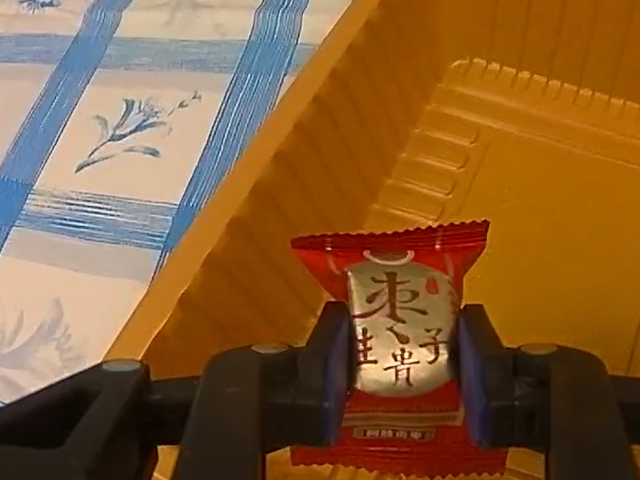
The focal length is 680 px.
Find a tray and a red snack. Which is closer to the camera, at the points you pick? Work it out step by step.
Tray: at (569, 95), depth ≈ 33.1 cm
Red snack: at (396, 281), depth ≈ 15.8 cm
Comparison: 15.8 < 33.1
Closer: red snack
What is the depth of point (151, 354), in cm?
19.1
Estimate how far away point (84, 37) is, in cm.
38.1
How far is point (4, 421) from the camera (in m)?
0.070
